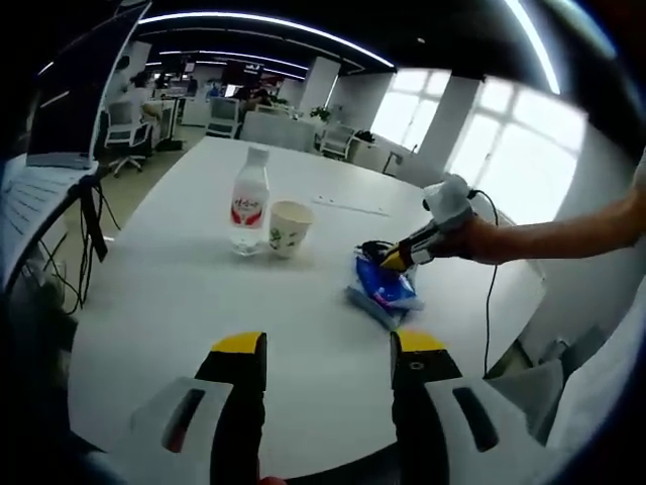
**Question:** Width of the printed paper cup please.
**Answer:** 6.0 cm.

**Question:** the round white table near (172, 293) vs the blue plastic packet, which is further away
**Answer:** The blue plastic packet.

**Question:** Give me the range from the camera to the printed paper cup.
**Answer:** 32.5 cm.

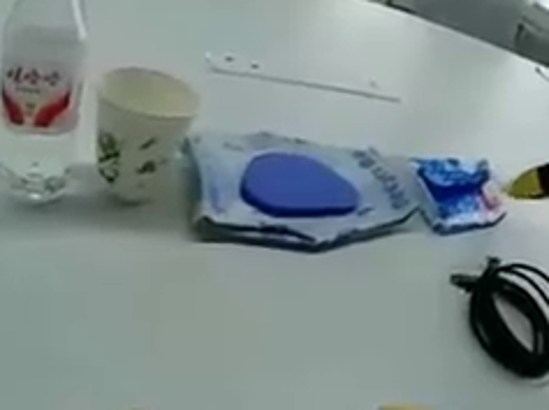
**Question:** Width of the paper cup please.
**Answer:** 5.9 cm.

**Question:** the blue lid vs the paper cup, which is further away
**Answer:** The blue lid.

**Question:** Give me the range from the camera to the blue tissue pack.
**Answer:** 49.0 cm.

